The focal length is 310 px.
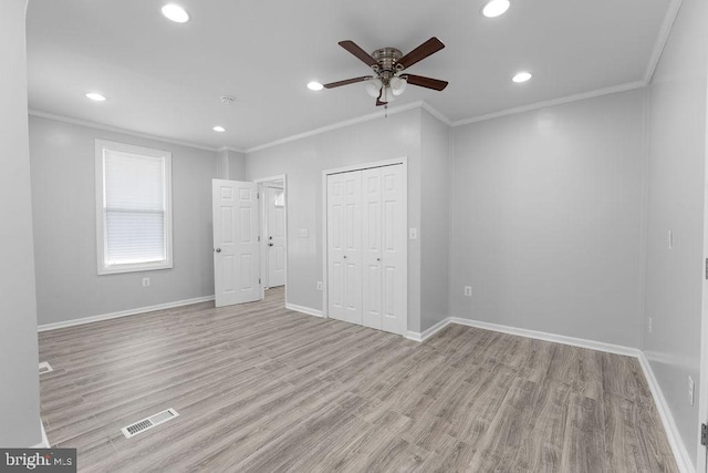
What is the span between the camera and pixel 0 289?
1.56m

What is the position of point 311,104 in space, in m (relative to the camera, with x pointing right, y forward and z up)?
(-0.51, 3.62, 1.56)

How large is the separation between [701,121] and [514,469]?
2.05 metres

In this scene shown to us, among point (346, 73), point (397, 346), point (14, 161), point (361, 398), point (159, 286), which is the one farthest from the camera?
point (159, 286)

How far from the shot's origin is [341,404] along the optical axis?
229 centimetres

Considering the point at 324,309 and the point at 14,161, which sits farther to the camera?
the point at 324,309

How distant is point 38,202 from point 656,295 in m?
6.73

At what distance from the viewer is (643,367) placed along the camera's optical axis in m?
2.82

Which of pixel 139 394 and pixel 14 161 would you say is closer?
pixel 14 161

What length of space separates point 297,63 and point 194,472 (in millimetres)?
3018

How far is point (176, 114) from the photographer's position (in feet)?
13.0

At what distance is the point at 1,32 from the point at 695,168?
3.68m

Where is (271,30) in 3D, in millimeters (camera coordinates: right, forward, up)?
(-608, 2250, 1517)

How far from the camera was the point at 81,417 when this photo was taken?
213 centimetres

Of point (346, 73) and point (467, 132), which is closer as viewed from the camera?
point (346, 73)

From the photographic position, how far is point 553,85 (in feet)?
10.1

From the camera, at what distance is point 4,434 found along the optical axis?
158cm

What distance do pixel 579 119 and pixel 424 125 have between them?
1638 millimetres

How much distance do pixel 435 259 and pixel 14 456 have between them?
12.2 ft

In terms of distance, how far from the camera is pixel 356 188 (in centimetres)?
410

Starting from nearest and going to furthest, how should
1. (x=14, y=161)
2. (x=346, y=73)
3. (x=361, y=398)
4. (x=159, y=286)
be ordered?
1. (x=14, y=161)
2. (x=361, y=398)
3. (x=346, y=73)
4. (x=159, y=286)

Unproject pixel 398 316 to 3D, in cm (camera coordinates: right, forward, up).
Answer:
(55, 374, -97)

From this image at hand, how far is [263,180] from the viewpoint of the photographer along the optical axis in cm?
547
